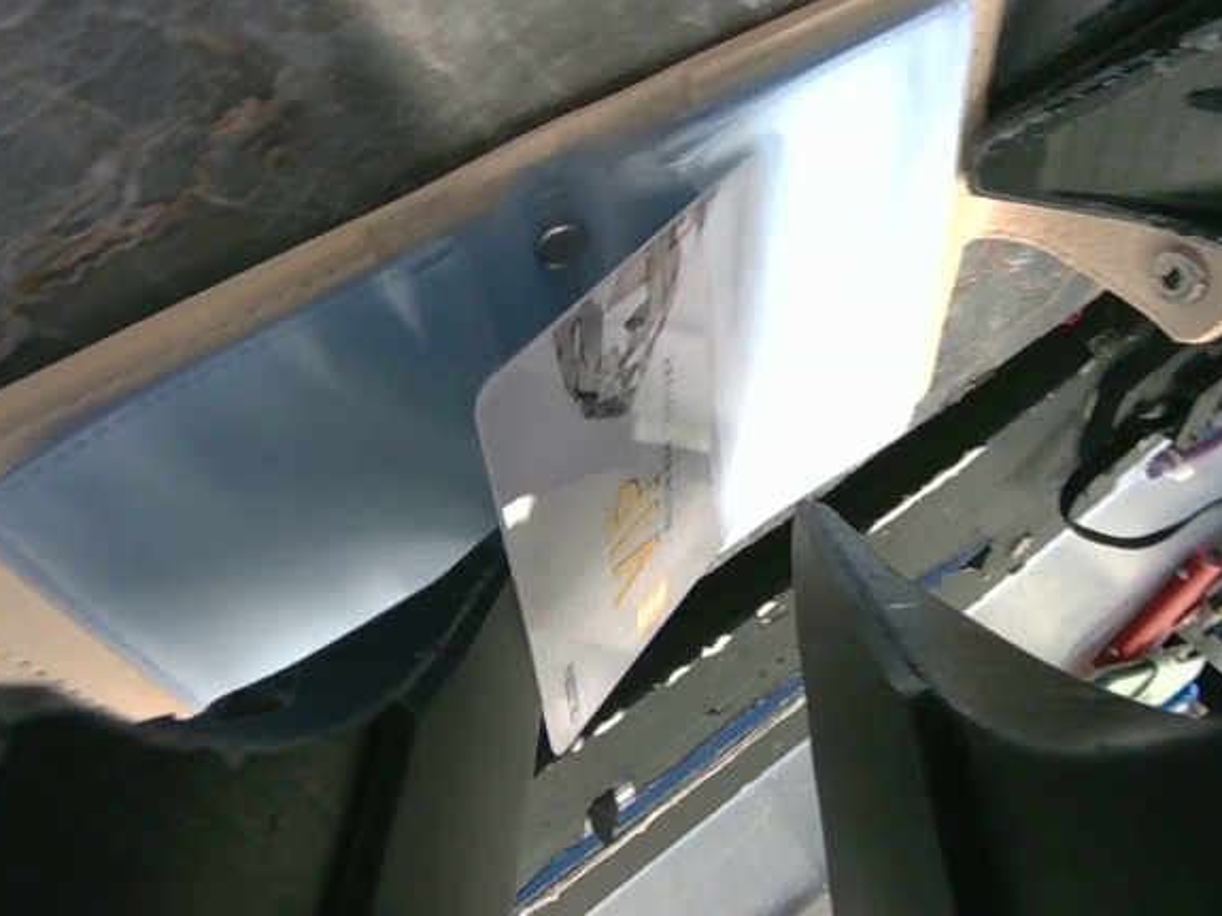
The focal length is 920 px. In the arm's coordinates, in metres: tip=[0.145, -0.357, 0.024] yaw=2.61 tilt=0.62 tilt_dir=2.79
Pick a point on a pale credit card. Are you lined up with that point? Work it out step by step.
Pale credit card: pixel (598, 426)
Where the gripper would land if lowered vertically: (669, 520)
Error right in the picture ≈ -0.013 m
Error up in the picture ≈ 0.033 m
Picture right, in the arm's axes = (cos(yaw), sin(yaw)) = (cos(2.61), sin(2.61)) = (-0.862, 0.507)
Picture up, in the arm's axes = (-sin(yaw), cos(yaw)) = (-0.507, -0.862)
Move = error right · picture right + error up · picture up = -0.013 · (-0.862, 0.507) + 0.033 · (-0.507, -0.862) = (-0.006, -0.035) m
Target = tip + move = (0.145, -0.357) + (-0.006, -0.035) = (0.139, -0.392) m
Length of the move = √((-0.006)² + (-0.035)²) = 0.036 m
Lined up (within 0.02 m)? 0.036 ≥ 0.02, so no
